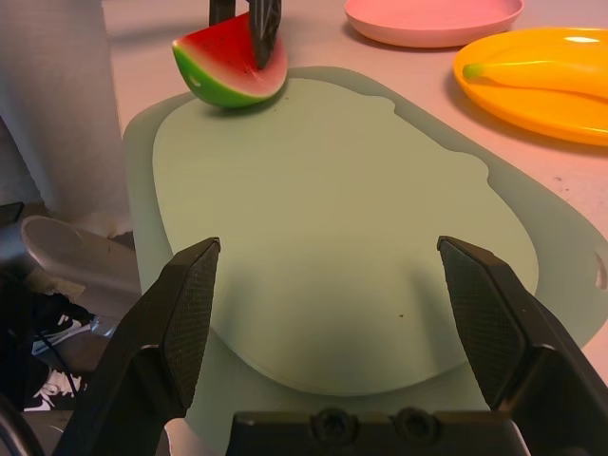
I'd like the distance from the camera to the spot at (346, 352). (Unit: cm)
15.6
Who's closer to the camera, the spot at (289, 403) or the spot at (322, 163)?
spot at (289, 403)
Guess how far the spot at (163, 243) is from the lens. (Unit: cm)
20.4
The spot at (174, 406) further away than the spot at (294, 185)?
No
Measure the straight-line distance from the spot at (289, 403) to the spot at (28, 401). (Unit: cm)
68.0
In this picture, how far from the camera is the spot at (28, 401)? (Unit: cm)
61.2
